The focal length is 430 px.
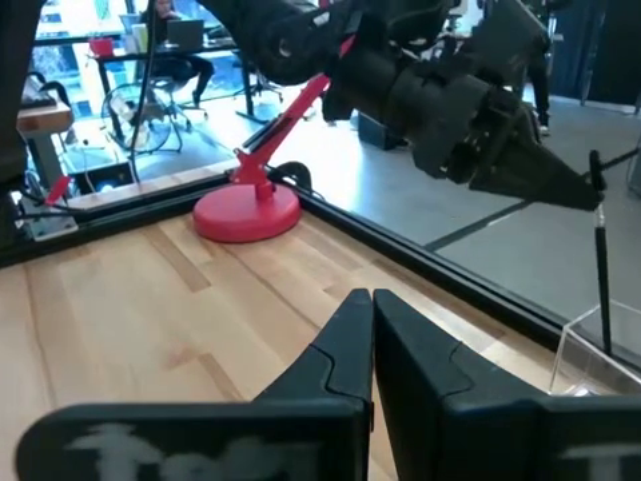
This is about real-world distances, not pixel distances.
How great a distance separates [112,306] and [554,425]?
0.483m

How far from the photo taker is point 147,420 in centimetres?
3.4

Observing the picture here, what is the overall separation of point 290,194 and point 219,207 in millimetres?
102

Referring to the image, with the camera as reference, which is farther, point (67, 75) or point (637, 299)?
point (67, 75)

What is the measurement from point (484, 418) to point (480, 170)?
0.811 ft

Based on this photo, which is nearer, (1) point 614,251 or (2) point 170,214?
(2) point 170,214

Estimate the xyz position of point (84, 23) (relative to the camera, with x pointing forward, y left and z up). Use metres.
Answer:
(3.687, 1.983, 1.829)

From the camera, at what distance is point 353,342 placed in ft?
0.247

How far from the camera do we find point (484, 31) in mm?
283

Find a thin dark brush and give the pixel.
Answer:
[601,267]

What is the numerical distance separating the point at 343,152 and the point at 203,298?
3.224m

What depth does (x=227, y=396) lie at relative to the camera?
34.3 cm

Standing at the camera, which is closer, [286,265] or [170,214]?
[286,265]

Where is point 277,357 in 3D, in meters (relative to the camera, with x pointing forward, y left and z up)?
(0.378, 0.037, -0.101)

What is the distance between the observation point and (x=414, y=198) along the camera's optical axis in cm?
269.9

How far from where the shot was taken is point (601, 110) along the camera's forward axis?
167.04 inches

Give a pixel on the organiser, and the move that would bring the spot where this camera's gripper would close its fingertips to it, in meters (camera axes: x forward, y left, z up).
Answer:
(640, 350), offset (0.173, -0.200, -0.056)

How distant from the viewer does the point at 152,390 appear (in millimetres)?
352

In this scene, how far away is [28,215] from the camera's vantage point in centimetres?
57.8
